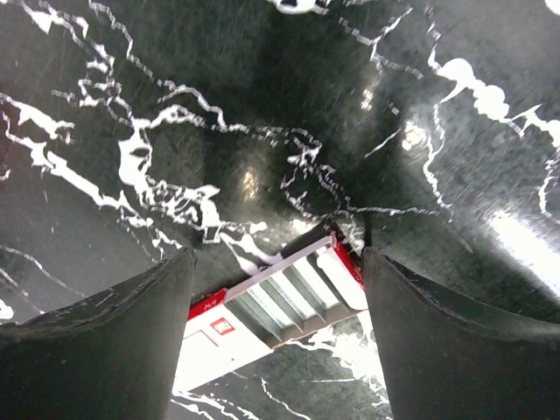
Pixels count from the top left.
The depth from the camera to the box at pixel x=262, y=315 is 0.169 metres.
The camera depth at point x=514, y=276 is 0.151 metres.
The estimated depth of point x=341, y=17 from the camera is 0.109 metres.
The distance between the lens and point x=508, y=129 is 0.121 metres.
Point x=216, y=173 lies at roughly 0.139 metres from the camera.
